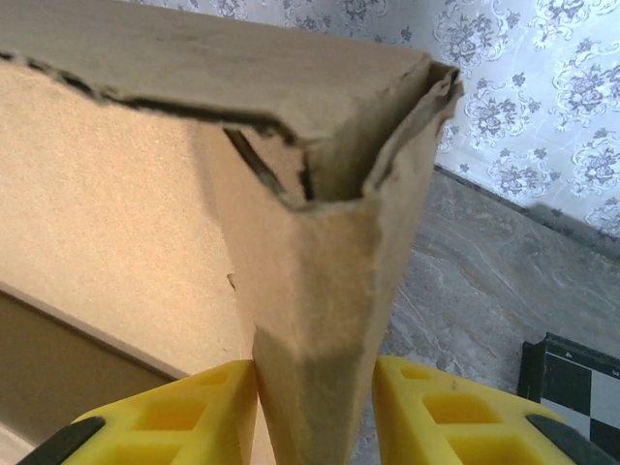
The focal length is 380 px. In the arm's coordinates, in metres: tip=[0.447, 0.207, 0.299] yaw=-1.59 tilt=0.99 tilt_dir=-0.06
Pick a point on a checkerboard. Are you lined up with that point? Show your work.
Checkerboard: pixel (567, 377)
Spot straight below the gripper: (315, 376)
Gap right in the image: about 0.230 m
Gap up in the image: about 0.040 m
Image right, in the arm's axes = (cos(yaw), sin(yaw)) = (cos(-1.59), sin(-1.59)) = (-0.019, -1.000)
Image up, in the arm's axes = (-sin(yaw), cos(yaw)) = (1.000, -0.019)
Move = gap right * image right + gap up * image up = 0.230 * (-0.019, -1.000) + 0.040 * (1.000, -0.019) = (0.036, -0.231) m
New position = tip + move = (0.447, 0.207) + (0.036, -0.231) = (0.483, -0.024) m
Length of the move = sqrt(0.036^2 + (-0.231)^2) = 0.234 m
Lined up (within 0.02 m)? 0.234 >= 0.02, so no
